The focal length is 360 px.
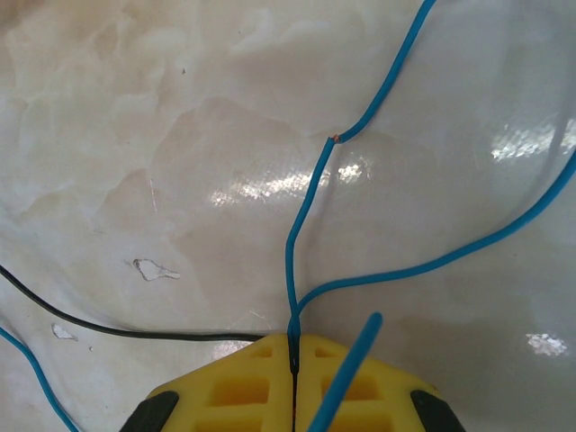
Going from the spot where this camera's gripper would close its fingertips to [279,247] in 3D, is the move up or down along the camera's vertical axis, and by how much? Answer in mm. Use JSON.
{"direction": "up", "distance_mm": 28}

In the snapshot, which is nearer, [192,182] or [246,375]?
[246,375]

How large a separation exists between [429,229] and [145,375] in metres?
0.103

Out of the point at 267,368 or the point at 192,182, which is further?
the point at 192,182

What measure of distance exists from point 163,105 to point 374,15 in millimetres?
59

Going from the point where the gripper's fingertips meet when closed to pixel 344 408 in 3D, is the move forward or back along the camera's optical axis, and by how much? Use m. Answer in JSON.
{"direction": "back", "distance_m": 0.034}

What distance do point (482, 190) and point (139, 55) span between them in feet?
0.309

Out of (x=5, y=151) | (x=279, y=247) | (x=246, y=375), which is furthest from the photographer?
(x=5, y=151)

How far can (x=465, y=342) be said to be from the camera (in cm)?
8.3

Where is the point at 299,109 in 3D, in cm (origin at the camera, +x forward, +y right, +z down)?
(8.6, 0.3, -2.7)

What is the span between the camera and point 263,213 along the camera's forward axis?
3.70 inches

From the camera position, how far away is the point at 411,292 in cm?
8.5

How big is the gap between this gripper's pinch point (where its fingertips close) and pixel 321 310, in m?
0.014

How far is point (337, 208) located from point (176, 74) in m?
0.056

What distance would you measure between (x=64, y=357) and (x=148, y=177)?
0.082 metres

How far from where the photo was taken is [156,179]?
10.3 cm

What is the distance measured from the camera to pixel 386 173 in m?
0.082

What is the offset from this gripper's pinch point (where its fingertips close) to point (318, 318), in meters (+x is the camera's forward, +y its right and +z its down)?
(0.001, 0.007, -0.009)

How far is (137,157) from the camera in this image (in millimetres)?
103

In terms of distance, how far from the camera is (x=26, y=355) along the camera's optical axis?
137 mm

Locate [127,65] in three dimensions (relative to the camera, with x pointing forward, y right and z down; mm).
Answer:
(99, -45, -43)

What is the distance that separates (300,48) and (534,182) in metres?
0.059

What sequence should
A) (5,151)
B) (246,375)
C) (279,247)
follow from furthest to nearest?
(5,151), (279,247), (246,375)

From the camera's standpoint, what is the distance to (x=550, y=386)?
7.9 cm

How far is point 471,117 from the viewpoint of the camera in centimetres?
7.4

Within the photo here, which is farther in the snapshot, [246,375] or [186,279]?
[186,279]

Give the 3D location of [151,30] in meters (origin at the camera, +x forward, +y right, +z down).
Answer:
(0.094, -0.037, -0.051)
